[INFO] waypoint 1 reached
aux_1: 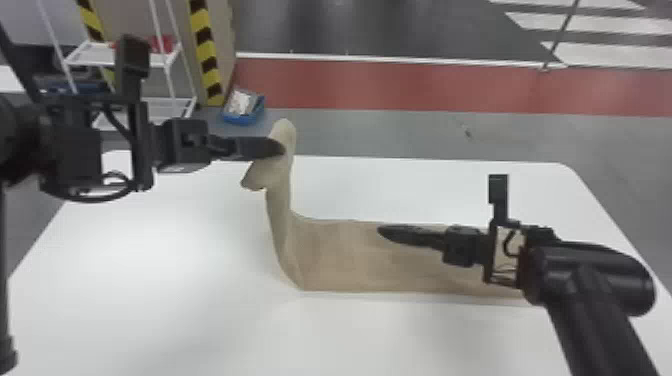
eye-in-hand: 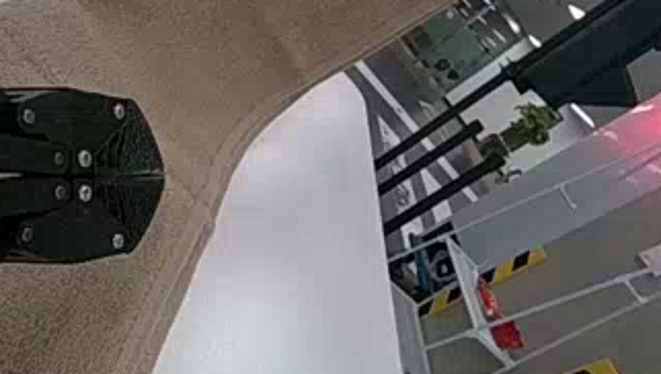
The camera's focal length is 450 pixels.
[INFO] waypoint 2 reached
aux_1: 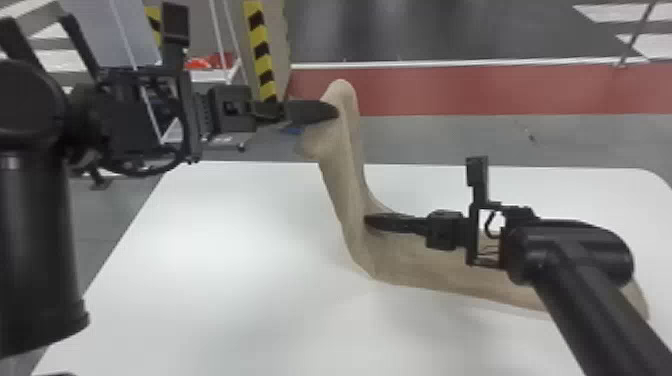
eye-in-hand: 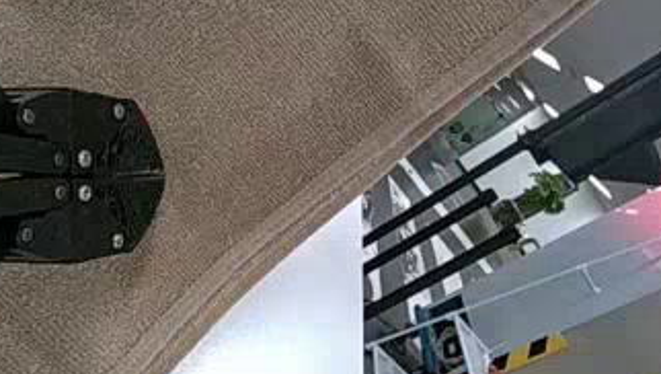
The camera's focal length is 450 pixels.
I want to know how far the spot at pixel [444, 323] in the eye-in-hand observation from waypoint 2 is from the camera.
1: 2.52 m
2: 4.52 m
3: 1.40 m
1

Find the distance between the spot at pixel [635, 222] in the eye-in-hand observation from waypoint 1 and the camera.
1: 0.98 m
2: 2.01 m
2

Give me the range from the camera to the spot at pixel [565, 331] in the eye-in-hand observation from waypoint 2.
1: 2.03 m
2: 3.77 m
1

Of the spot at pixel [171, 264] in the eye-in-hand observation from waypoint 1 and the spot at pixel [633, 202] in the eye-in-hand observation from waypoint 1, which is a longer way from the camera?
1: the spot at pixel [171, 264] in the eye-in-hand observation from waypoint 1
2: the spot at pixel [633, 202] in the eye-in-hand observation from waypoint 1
2

